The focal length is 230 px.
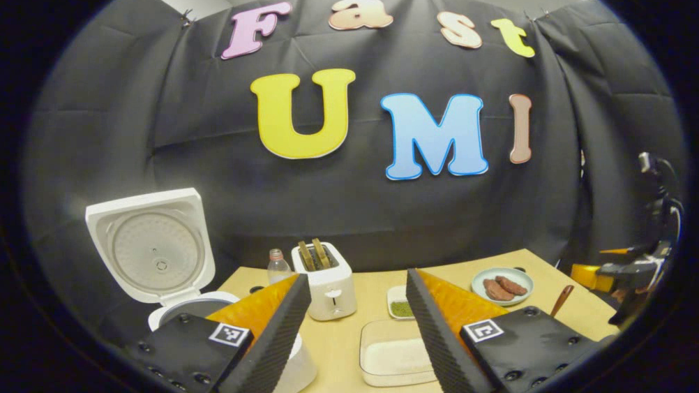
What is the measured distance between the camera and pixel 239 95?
0.645 metres

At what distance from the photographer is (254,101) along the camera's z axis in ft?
2.142

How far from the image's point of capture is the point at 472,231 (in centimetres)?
76.6

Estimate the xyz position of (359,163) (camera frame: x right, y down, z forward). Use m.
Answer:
(0.033, -0.120, 0.713)

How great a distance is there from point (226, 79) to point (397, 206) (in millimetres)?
825

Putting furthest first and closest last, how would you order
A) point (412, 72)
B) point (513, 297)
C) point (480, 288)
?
point (412, 72) → point (480, 288) → point (513, 297)

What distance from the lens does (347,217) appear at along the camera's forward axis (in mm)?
748

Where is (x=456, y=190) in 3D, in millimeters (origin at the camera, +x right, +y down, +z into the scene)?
(381, -20, 728)

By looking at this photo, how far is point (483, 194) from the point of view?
0.729 meters

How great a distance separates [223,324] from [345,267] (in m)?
0.503

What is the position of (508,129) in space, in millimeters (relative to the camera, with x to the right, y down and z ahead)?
(617, -281, 665)

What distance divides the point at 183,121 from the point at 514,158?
130.4 cm

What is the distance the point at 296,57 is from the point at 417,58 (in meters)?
0.436

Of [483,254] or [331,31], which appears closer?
[331,31]

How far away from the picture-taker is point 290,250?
0.767 metres

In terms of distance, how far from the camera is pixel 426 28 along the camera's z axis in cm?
59.2

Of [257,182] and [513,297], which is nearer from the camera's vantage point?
[513,297]

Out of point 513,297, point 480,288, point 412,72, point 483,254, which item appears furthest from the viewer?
point 483,254

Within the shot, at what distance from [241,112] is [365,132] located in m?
0.442

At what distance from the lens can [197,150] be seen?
2.210 feet

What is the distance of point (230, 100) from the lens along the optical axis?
646 mm

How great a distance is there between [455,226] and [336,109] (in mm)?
634

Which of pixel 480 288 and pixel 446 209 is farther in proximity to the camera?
pixel 446 209
